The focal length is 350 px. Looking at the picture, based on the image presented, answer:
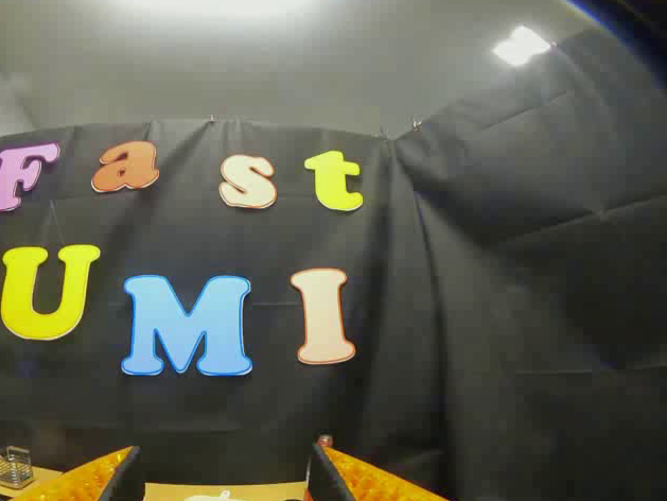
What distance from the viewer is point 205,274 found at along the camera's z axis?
36.87 inches

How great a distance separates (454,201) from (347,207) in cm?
38.0

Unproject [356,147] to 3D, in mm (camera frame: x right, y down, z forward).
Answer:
(124, -503, 1424)

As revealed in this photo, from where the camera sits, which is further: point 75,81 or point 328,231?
point 75,81

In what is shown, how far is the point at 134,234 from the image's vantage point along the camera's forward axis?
0.92 m

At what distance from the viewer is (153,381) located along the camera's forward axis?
74.8 centimetres

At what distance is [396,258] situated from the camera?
1.12m

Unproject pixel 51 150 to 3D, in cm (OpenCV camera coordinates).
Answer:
(-98.5, -49.9, 91.1)

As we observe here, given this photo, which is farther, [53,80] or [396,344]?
[53,80]

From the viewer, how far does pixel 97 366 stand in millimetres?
704

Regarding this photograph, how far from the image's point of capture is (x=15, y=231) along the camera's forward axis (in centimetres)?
74.1

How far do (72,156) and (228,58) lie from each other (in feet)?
4.96

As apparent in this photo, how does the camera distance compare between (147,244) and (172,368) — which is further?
(147,244)

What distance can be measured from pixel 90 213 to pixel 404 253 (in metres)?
1.04

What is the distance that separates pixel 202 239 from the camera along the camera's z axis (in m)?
0.98

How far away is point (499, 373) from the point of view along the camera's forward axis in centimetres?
74.8

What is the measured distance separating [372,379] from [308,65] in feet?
7.26

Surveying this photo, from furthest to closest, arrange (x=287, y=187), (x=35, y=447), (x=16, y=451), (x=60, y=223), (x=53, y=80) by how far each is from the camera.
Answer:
1. (x=53, y=80)
2. (x=287, y=187)
3. (x=60, y=223)
4. (x=35, y=447)
5. (x=16, y=451)

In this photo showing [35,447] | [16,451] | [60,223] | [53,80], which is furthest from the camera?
[53,80]

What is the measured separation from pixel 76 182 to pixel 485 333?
137.9 cm

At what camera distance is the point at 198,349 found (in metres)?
0.83

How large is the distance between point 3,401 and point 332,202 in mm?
1309

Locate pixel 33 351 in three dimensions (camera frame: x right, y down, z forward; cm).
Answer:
(-82.3, 29.6, 63.6)
